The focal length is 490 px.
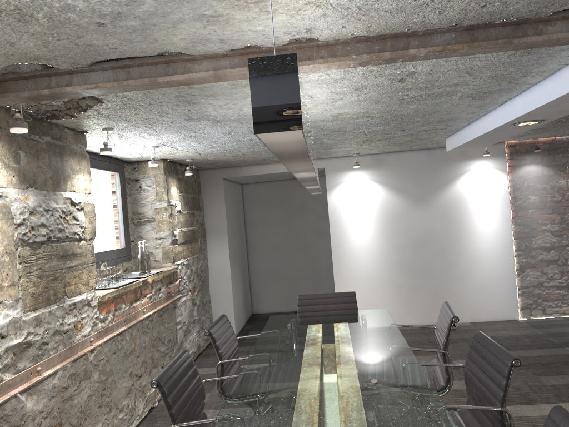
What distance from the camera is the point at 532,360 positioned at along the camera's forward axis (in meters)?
4.45

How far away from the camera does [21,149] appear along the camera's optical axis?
8.43 ft

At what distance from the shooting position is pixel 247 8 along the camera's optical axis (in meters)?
1.53

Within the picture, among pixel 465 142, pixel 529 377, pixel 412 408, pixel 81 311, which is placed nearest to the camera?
pixel 412 408

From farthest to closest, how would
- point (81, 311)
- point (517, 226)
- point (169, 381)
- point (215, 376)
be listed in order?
point (517, 226), point (215, 376), point (81, 311), point (169, 381)

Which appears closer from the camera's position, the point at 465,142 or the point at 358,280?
the point at 465,142

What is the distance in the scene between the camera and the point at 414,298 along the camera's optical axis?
6.05 metres

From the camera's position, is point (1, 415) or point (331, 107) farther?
point (331, 107)

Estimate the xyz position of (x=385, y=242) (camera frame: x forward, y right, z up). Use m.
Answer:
(6.07, 1.25, -0.36)

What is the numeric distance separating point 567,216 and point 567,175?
372mm

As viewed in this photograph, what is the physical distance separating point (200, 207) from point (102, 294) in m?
2.89

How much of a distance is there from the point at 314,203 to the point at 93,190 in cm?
394

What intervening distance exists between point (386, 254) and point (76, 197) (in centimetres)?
398

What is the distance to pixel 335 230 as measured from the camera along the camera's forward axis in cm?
612

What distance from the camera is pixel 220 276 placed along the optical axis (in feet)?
20.5

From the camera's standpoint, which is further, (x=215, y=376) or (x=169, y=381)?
(x=215, y=376)

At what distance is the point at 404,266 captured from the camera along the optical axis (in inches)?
238

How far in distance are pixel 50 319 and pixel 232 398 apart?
119 cm

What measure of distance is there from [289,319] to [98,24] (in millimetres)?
2647

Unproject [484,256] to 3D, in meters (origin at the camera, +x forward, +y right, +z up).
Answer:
(5.97, 2.42, -0.52)

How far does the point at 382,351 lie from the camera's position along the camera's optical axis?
2.71 m

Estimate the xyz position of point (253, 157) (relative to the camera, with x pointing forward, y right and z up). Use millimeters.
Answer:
(5384, -343, 616)

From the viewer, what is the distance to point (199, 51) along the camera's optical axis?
1.89 metres
